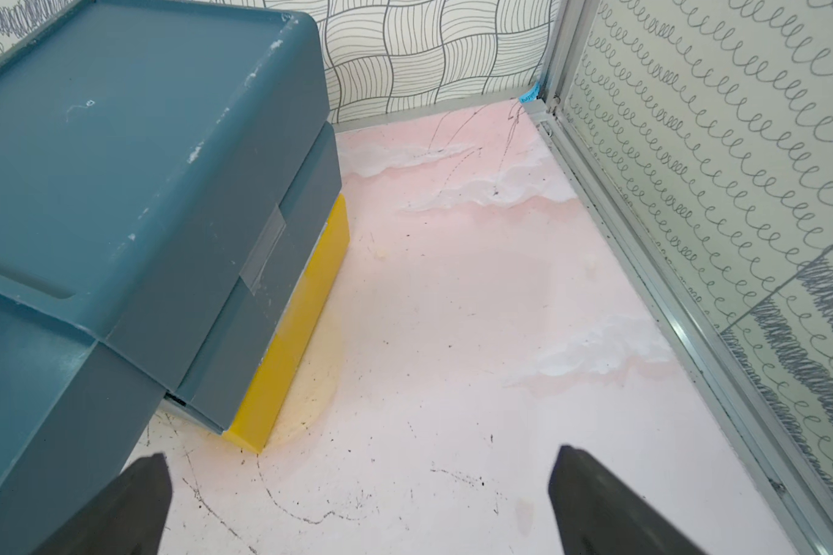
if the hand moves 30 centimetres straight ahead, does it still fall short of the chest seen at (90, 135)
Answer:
Nope
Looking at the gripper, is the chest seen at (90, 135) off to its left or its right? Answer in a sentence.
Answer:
Compared with the jaws, the chest seen at (90, 135) is off to the left.
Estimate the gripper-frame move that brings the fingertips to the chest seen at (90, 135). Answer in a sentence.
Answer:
Using the gripper's own axes, the move from the fingertips to the chest seen at (90, 135) is 13.5 centimetres to the left, 3.9 centimetres up and 14.4 centimetres forward.
